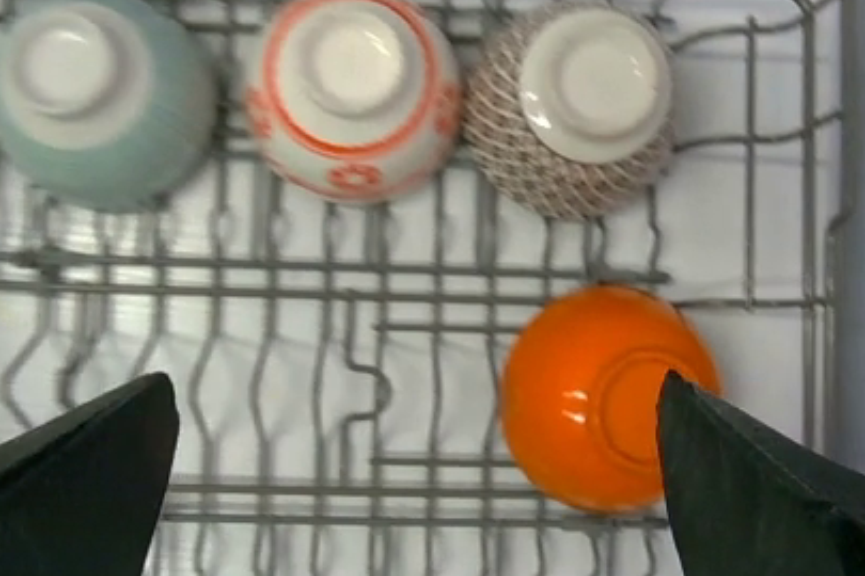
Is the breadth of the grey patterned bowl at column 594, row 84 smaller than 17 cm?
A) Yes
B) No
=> A)
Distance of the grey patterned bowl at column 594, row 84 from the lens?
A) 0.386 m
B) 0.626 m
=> A)
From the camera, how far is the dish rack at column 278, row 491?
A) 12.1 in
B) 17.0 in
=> B)
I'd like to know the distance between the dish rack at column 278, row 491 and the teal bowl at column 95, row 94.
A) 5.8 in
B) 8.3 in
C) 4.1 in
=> B)
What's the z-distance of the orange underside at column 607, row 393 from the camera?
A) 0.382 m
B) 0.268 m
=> A)
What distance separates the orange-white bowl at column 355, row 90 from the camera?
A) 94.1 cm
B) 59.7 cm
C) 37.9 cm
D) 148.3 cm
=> C)
